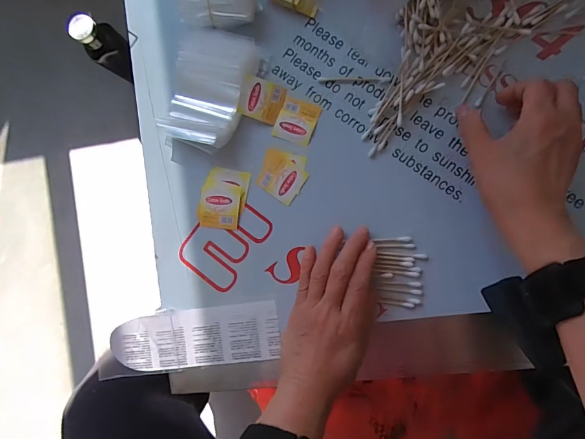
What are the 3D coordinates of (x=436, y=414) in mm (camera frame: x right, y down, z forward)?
(242, 327, 643)

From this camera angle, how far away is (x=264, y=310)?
0.39 metres

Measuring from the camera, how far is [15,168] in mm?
946

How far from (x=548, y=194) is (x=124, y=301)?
993mm

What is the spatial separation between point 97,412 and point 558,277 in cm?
46.3

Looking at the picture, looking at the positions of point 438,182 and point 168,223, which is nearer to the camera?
point 438,182

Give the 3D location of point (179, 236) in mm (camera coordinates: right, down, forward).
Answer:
(-120, 18, 408)

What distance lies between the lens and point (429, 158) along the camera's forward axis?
14.45 inches

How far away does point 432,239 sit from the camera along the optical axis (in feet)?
1.23

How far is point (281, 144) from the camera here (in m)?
0.39

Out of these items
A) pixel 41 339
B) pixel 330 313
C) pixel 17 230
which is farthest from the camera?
pixel 41 339

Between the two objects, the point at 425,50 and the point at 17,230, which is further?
the point at 17,230

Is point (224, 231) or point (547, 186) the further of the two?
point (224, 231)

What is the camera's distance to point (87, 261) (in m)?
0.94

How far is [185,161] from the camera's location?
40.9 centimetres

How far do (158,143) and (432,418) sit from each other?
0.61 meters

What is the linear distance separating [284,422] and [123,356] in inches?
8.06

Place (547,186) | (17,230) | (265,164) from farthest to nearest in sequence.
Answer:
(17,230) → (265,164) → (547,186)

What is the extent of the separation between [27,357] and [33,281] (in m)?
0.24

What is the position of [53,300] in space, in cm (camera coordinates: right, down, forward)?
(-67.4, 22.8, 107.9)

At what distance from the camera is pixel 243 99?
0.38 metres

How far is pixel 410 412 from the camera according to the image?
67.0cm

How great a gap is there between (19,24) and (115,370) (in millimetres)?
871
